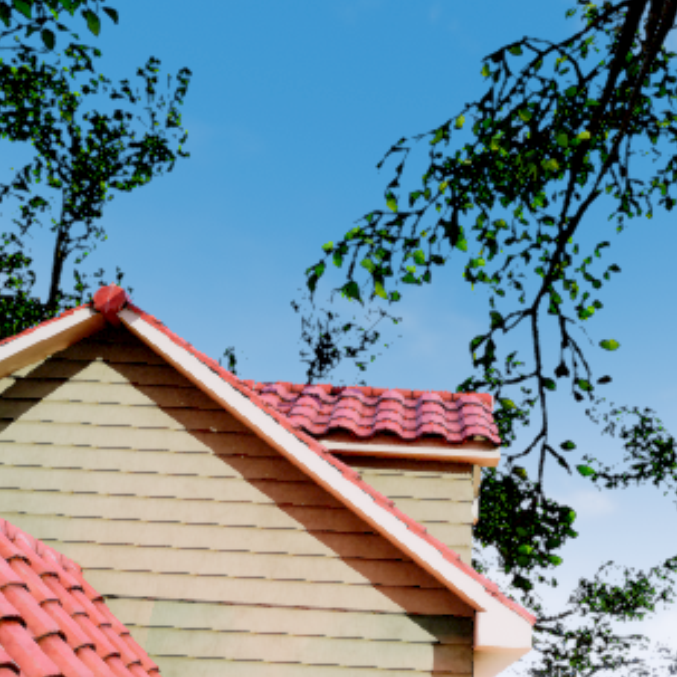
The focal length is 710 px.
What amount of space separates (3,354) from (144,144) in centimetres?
2015

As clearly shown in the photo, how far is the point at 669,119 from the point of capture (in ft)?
49.6

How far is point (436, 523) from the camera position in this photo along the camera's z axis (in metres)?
7.30

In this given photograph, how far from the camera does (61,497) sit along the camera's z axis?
23.9ft

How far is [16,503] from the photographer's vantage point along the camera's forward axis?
7.26 metres

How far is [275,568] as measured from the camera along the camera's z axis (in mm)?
6713

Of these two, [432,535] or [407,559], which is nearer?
[407,559]

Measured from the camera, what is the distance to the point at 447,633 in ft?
20.6

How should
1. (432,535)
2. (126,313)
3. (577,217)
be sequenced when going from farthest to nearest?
1. (577,217)
2. (126,313)
3. (432,535)

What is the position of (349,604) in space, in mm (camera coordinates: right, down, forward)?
(121, 2540, 6474)

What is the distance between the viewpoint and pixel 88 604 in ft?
19.3

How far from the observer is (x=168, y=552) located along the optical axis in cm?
688

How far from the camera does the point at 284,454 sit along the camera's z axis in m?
7.27

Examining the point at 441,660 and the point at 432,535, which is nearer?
the point at 441,660

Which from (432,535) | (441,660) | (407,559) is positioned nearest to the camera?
(441,660)

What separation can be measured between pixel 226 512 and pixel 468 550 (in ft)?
8.18

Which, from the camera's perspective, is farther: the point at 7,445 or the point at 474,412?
the point at 474,412

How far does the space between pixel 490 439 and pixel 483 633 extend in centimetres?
218

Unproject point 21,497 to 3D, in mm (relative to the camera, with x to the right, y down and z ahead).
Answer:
(-3125, 1648, 7304)

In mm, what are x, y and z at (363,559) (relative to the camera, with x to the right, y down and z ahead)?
(257, 2182, 6705)

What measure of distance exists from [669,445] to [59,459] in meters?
44.3

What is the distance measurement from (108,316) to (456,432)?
3994 millimetres

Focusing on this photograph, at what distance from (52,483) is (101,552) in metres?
0.93
